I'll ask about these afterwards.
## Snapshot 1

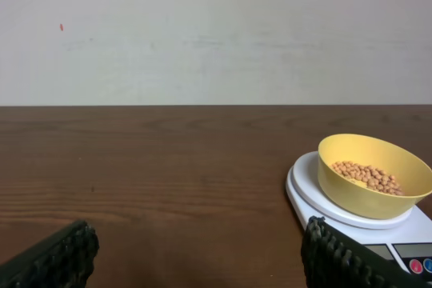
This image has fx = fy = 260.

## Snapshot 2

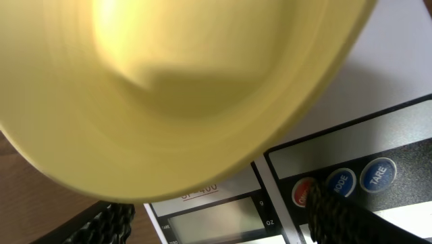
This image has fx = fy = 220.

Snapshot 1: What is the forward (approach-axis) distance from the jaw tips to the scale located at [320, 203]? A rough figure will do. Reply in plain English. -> Along where the gripper points, the separation between its tips and the scale located at [320, 203] is 0.17 m.
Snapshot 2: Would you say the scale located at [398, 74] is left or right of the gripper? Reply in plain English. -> The scale located at [398, 74] lies to the gripper's right.
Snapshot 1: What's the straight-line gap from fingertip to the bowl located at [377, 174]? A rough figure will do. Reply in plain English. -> The distance from the fingertips to the bowl located at [377, 174] is 0.32 m.
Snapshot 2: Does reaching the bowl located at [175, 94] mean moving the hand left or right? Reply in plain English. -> To grasp the bowl located at [175, 94], the jaws have to slide left.
